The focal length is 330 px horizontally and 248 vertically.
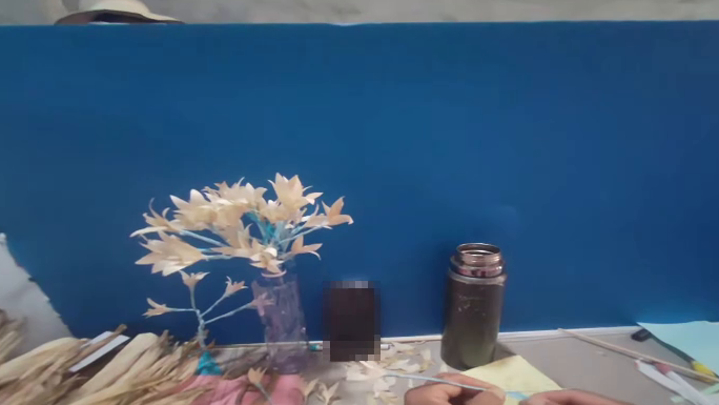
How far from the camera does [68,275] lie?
1.722 ft

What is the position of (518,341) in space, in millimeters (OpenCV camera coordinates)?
(278, 320, 514)

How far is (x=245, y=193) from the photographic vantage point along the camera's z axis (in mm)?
400

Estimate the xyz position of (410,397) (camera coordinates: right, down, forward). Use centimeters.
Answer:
(4.2, 21.4, 23.9)

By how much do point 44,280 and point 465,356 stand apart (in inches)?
25.67

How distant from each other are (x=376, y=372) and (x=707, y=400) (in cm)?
48.5

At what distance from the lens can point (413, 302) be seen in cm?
58.6

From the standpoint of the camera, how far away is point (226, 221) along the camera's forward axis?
14.14 inches

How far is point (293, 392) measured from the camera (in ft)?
1.355

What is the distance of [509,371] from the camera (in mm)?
423

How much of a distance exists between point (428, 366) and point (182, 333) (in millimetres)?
432

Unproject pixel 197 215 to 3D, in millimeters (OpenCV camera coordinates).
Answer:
(-158, 19, 341)

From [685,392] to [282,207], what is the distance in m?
0.616

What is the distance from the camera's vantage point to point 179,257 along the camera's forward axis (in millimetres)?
304

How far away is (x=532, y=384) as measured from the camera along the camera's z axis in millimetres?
388

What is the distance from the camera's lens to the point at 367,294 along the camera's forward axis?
1.605ft
